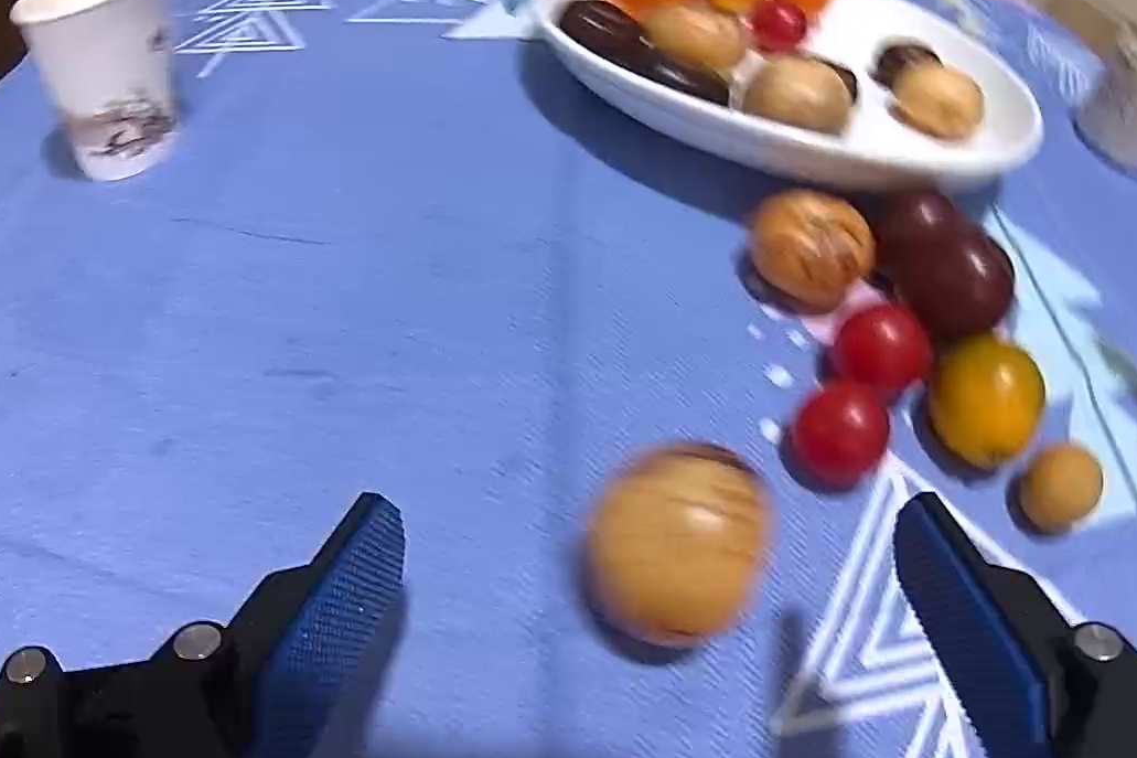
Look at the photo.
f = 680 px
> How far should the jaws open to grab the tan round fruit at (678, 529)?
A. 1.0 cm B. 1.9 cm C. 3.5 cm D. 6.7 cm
C. 3.5 cm
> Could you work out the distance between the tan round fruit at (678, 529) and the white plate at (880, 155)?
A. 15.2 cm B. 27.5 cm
A. 15.2 cm
